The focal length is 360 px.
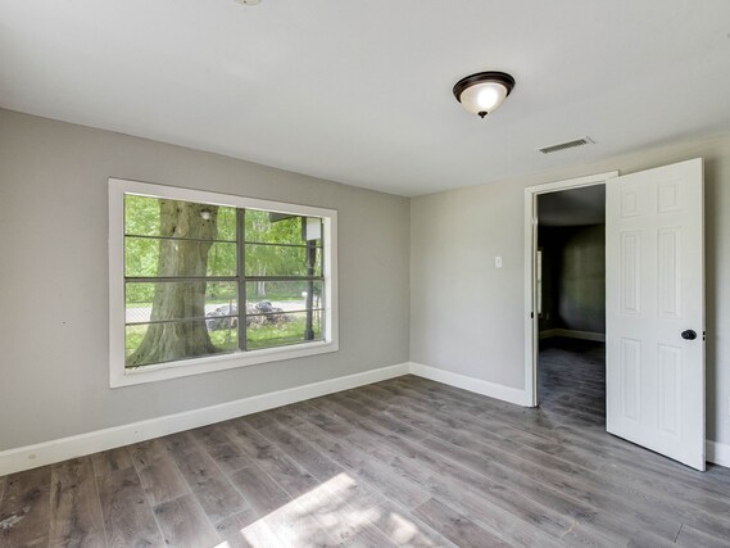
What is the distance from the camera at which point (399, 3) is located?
1428mm

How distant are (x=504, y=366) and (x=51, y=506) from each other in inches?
148

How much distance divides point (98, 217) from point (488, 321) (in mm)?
3751

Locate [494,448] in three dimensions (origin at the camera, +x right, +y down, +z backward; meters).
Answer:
(1.01, 1.36, -2.80)

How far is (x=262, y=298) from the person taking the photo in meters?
3.76

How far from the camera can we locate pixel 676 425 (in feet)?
8.44

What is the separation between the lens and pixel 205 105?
2.39m

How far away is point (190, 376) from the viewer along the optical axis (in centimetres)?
322

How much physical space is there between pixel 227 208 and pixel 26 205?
4.56 ft

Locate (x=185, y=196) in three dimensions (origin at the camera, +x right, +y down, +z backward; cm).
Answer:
(-153, -66, -318)

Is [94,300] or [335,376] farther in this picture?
[335,376]

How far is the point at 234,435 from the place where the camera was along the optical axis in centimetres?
308

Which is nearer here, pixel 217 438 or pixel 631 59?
pixel 631 59

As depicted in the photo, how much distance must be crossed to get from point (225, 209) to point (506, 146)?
2591 millimetres

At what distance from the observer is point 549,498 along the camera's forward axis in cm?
215

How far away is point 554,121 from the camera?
2437mm

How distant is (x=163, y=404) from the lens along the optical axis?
3.07 m

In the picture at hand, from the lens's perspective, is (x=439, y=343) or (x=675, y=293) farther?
(x=439, y=343)

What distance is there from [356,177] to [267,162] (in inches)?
37.9

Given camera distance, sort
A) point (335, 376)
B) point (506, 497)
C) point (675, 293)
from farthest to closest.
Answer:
point (335, 376) > point (675, 293) > point (506, 497)

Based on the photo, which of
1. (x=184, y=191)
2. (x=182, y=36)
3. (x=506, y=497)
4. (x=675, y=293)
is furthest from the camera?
(x=184, y=191)

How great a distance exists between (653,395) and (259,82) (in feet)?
11.6

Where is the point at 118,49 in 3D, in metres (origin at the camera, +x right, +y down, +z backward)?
(-1.17, -1.07, -1.79)
